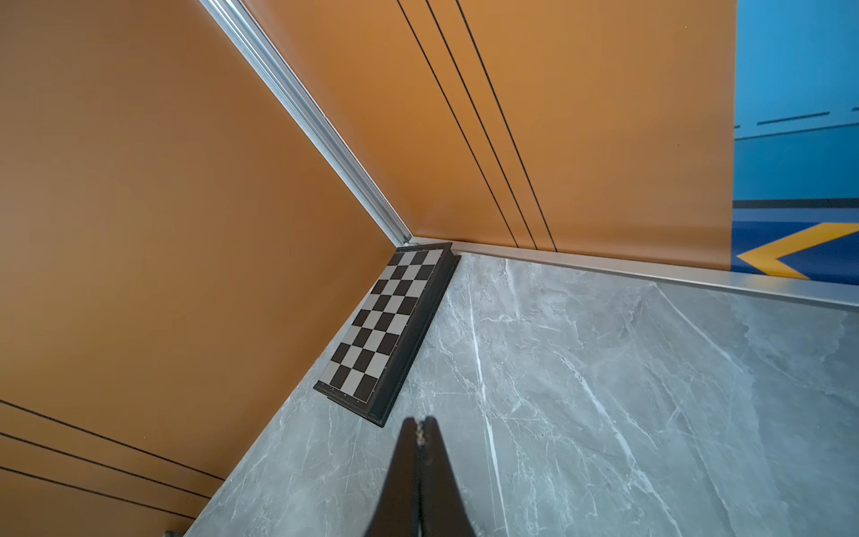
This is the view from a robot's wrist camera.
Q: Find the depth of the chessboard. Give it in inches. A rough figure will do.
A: 19 inches.
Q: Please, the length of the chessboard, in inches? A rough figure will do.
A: 12 inches.
